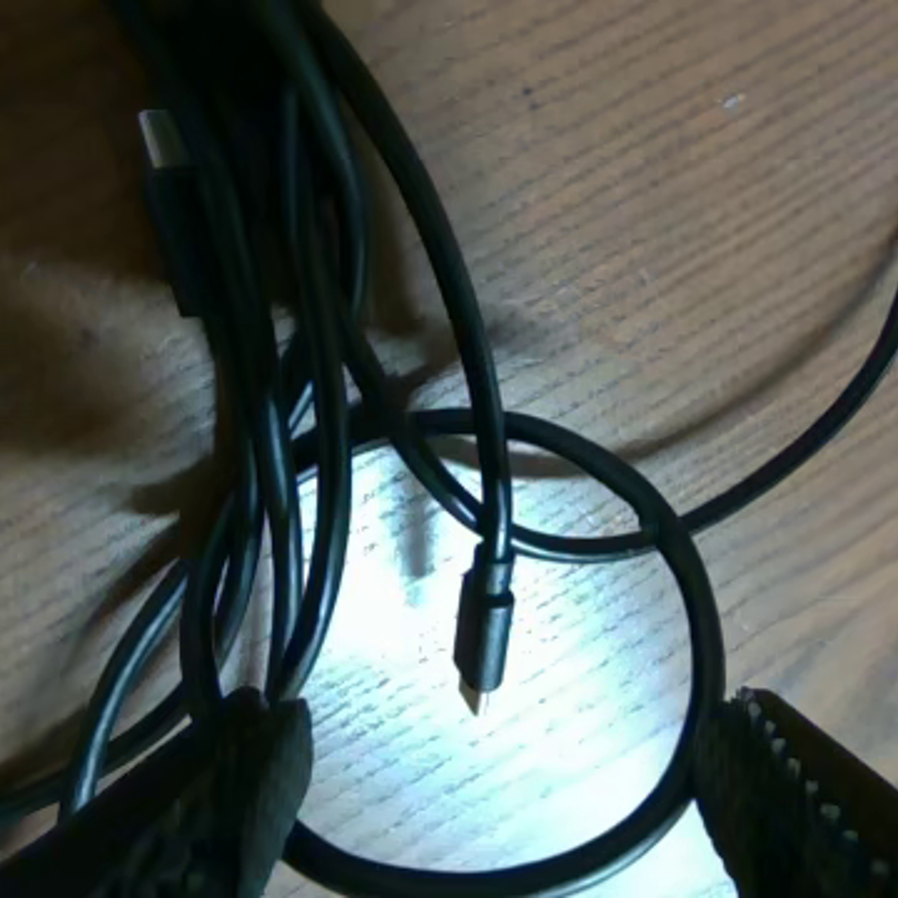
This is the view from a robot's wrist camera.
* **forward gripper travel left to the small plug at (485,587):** 1.4 inches.
